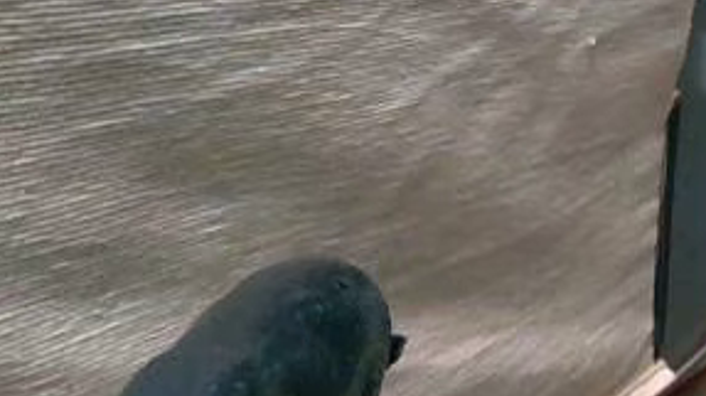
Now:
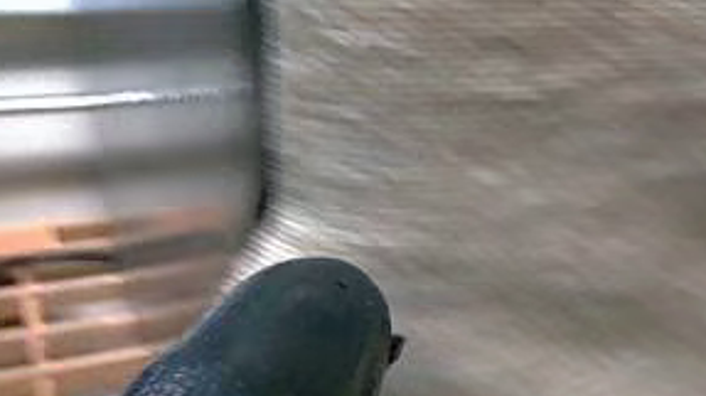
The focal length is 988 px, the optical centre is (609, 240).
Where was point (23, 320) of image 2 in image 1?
out of view
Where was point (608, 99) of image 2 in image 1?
[16, 62]
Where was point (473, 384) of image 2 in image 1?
out of view
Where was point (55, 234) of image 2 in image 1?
out of view
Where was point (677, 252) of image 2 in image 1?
[135, 196]
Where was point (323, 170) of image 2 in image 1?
out of view
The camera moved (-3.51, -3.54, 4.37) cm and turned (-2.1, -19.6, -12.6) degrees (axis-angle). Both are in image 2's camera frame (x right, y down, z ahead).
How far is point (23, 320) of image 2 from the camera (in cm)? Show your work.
In image 1: out of view, so can't triangulate
Depth by eye ~ 51.0 cm
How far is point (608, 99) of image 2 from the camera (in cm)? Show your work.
In image 1: (16, 62)
Lens distortion: small
Corrected for the turn = (16, 62) rotated by (2.1, 19.6, 12.6) degrees = (453, -29)
Parallax in x = 453 - 608 = -155 px
Pixels from centre = 453 - 609 = -156 px
Depth = (focal length * move right - pixels from centre * move ahead) / parallax = (988 * (-3.51) - (-156) * 4.37) / (-155) = (-3467.88 - (-681.72)) / (-155) = -2786.16 / (-155) = 18.0 cm
